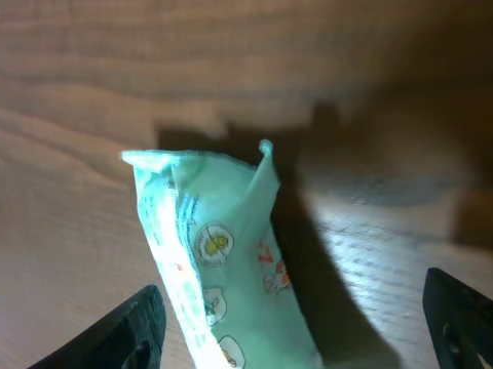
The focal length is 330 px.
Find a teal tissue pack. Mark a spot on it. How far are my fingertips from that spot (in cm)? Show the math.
Where the fingertips would meet: pixel (281, 305), depth ≈ 9.5 cm
Teal tissue pack: pixel (206, 195), depth ≈ 10.0 cm
Forward = object depth - fingertip depth = 10.0 - 9.5 = 0.5 cm
Right of the fingertips ≈ -2.3 cm
Down from the fingertips ≈ -3.1 cm
Distance = √(forward² + right² + down²) = √(0.5² + (-2.3)² + (-3.1)²) = 3.9 cm
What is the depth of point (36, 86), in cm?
18.1
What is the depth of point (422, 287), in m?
0.088
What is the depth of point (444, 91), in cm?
10.3
